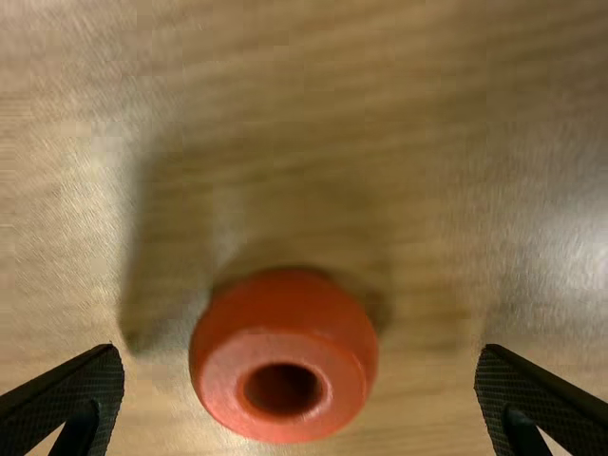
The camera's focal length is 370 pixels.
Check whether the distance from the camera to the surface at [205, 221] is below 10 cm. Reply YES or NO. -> YES
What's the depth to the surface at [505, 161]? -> Estimated at 7.6 cm.
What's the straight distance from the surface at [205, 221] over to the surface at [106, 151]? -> Estimated: 2.5 cm.
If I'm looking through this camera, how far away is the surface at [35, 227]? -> Close to 8.4 cm.
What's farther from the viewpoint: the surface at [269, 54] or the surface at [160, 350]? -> Farther: the surface at [160, 350]
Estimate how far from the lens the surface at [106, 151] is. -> About 7.6 cm from the camera.
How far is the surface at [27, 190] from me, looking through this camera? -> Around 8.0 cm.
